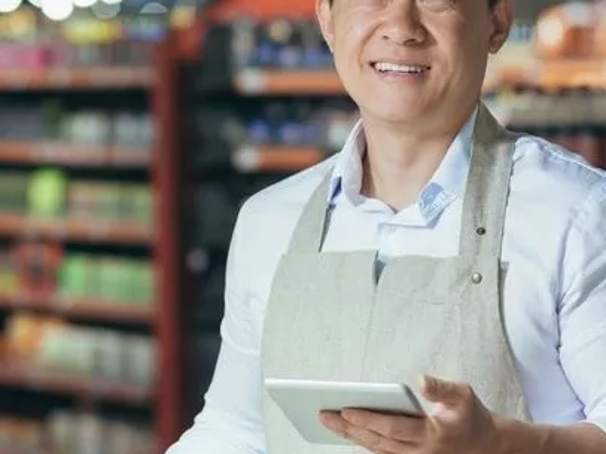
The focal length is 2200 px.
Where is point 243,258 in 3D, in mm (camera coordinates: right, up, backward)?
(-76, -40, -2822)

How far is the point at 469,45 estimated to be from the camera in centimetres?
261

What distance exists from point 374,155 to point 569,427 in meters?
0.53

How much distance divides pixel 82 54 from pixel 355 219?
770 centimetres

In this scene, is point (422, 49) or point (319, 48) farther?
point (319, 48)

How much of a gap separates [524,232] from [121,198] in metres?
7.59

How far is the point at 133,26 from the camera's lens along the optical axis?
11.0 metres

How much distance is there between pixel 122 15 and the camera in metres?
20.4

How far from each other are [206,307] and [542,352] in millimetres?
6781

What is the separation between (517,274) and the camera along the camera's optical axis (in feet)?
8.41

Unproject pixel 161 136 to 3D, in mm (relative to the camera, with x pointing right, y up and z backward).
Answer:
(-606, 390, -9412)

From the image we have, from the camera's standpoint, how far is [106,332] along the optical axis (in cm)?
1022

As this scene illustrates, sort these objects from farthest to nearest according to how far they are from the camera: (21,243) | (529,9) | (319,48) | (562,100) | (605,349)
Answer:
(529,9) > (21,243) > (319,48) > (562,100) > (605,349)

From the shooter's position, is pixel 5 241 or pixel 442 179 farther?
pixel 5 241

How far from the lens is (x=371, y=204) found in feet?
8.90

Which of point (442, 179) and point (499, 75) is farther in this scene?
point (499, 75)

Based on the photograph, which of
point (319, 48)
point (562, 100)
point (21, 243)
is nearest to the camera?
point (562, 100)

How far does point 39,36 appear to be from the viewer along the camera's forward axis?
1085 centimetres

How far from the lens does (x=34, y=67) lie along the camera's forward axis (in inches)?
420

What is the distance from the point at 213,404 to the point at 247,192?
632 centimetres

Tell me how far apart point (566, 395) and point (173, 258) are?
273 inches

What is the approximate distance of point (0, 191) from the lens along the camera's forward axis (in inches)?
434

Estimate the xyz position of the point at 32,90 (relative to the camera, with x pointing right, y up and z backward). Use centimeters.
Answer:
(-140, 71, -1127)
